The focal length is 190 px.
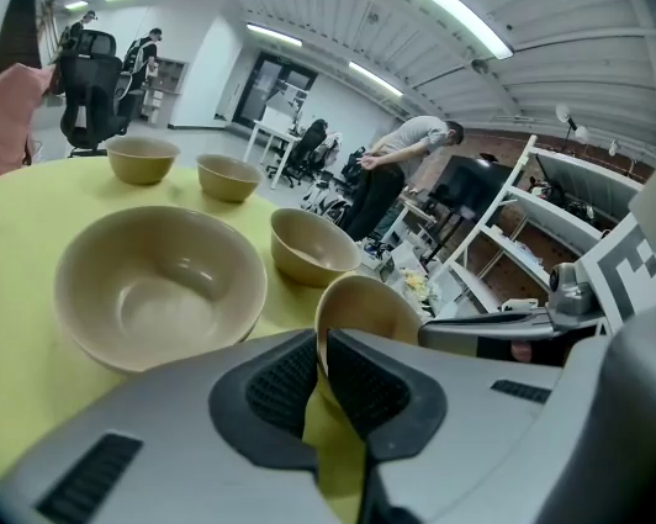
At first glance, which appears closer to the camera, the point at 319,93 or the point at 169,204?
the point at 169,204

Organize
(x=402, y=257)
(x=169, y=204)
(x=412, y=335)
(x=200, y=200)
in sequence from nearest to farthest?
(x=412, y=335) → (x=169, y=204) → (x=200, y=200) → (x=402, y=257)

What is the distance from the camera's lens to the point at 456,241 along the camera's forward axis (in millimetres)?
2380

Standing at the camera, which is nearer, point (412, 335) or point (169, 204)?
point (412, 335)

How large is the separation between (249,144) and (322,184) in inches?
43.73

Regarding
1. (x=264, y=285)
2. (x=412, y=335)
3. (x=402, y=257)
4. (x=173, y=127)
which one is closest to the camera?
(x=264, y=285)

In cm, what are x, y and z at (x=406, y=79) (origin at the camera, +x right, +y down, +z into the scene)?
(173.6, -377.7, 270.4)

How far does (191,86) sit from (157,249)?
15.029 feet

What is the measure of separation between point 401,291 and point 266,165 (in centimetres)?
315.8

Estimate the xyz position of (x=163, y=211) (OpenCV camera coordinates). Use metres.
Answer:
(-0.121, -0.034, 0.106)

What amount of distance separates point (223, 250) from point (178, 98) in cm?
446.6

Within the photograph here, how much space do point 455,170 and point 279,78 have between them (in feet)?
16.99

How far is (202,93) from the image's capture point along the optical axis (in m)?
2.52

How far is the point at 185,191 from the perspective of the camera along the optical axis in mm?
228

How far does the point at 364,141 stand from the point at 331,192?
3524 mm

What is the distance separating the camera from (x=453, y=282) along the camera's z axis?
2.06 meters

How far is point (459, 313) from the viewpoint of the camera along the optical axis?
6.749 ft

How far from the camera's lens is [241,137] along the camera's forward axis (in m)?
4.16

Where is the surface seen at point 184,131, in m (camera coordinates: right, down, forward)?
(-2.887, -2.547, 2.589)

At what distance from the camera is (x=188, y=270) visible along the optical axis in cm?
13.0

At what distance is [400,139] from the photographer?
52.06 inches

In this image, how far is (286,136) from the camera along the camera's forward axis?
6.527 feet

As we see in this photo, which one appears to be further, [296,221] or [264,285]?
[296,221]
